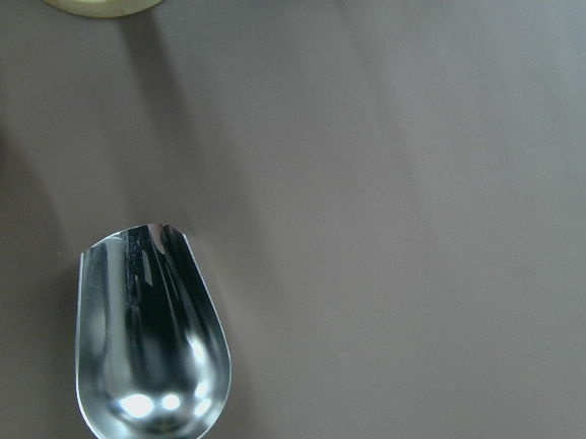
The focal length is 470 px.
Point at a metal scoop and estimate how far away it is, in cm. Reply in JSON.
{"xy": [152, 348], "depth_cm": 30.9}
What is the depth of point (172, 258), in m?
0.317
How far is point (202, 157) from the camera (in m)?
0.333
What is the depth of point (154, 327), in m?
0.311
